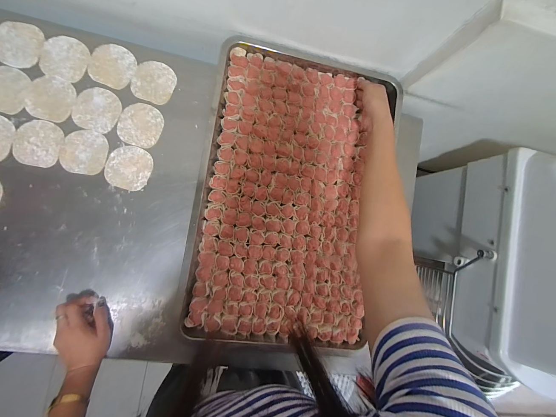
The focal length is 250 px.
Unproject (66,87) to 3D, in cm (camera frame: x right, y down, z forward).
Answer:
(-40.1, -23.0, 46.6)

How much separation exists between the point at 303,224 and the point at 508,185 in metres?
0.471

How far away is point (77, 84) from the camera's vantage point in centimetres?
47.0

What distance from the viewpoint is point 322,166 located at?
517 millimetres

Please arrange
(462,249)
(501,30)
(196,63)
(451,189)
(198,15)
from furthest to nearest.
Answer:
(451,189) > (462,249) > (196,63) > (198,15) > (501,30)

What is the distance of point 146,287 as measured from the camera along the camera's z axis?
477 mm

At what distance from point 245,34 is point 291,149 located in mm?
235

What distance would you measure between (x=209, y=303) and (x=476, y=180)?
70.5cm

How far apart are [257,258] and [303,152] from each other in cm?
23.8

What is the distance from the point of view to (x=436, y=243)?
0.715m

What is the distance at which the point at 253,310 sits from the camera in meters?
0.473

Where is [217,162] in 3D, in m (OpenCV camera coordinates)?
(-0.119, -0.090, 0.478)

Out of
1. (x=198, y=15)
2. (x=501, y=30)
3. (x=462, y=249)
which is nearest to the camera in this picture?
(x=501, y=30)

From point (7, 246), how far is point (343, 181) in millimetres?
649

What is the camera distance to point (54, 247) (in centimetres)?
45.6

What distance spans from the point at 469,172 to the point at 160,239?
0.777 metres

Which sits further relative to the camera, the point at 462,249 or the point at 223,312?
the point at 462,249

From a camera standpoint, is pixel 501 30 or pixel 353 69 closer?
pixel 501 30

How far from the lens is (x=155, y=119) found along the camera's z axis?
0.491m

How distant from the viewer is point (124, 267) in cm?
47.2

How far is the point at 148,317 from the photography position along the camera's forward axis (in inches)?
18.62

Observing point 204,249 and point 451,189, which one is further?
point 451,189

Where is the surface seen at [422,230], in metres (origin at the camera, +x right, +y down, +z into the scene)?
(0.450, 0.068, 0.768)
